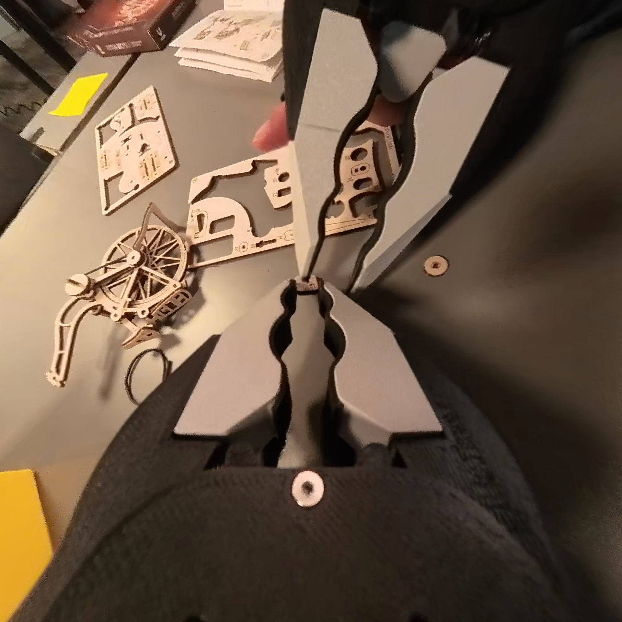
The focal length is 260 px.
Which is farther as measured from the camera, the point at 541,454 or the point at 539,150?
the point at 539,150

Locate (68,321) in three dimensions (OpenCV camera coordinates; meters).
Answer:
(-0.211, 0.009, 0.228)

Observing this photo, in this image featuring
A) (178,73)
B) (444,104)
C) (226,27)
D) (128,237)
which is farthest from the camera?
(178,73)

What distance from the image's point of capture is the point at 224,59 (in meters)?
0.268

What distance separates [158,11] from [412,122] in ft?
1.474

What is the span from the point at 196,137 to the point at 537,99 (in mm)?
270

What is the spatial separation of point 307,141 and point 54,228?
0.329m

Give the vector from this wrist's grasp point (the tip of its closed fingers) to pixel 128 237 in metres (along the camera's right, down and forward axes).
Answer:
(-0.144, -0.043, 0.054)

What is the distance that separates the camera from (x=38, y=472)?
18.3 cm

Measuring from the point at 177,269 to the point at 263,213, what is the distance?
0.079m

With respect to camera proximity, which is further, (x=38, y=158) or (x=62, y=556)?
(x=38, y=158)

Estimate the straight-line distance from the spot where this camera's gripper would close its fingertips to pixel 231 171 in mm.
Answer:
136

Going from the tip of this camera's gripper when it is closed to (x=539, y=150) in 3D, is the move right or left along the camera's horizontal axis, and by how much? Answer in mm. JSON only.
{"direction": "right", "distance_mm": 126}

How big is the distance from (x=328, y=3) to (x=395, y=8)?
24 mm

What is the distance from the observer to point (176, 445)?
0.061m

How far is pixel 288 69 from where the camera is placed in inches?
3.87

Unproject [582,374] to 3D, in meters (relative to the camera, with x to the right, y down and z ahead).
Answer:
(0.113, 0.026, 0.109)

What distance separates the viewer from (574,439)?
0.103 m

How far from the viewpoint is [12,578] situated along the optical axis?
0.137m

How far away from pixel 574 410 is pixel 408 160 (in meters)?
0.123

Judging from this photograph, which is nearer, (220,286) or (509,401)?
(509,401)

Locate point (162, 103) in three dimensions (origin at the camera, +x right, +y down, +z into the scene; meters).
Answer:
(-0.169, -0.237, 0.298)

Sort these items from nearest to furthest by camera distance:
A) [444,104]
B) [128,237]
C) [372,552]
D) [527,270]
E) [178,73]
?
[372,552]
[444,104]
[527,270]
[128,237]
[178,73]

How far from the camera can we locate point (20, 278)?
273mm

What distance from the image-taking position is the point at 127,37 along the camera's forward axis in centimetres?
34.9

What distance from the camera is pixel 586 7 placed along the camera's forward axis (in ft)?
0.499

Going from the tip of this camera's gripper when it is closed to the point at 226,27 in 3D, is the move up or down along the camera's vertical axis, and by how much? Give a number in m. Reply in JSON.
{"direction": "up", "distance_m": 0.287}
